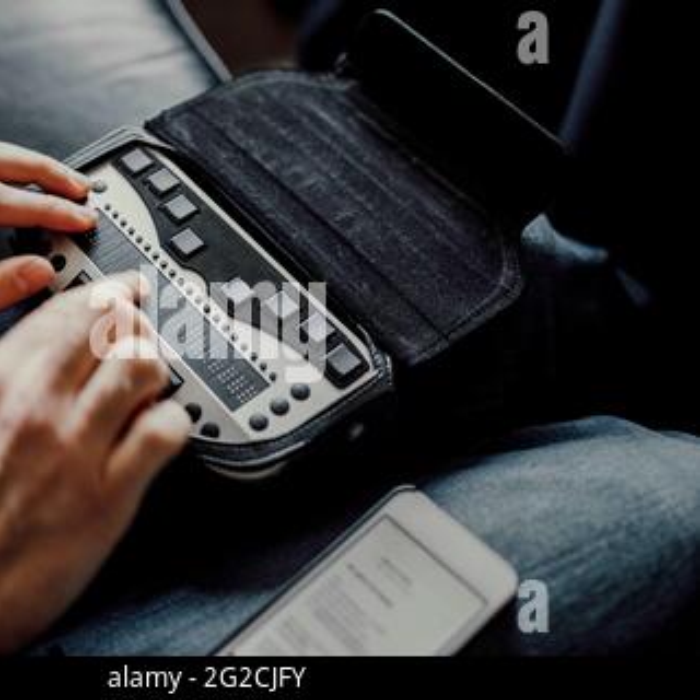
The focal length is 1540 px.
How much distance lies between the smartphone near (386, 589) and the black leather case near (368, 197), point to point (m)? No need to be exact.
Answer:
0.17 metres
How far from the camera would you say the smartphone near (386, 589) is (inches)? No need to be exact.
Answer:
23 inches
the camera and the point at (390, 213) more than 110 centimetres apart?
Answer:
No
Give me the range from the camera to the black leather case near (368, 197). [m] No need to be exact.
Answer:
0.66 metres
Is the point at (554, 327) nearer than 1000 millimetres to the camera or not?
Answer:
Yes
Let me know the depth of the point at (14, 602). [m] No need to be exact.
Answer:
0.56 metres
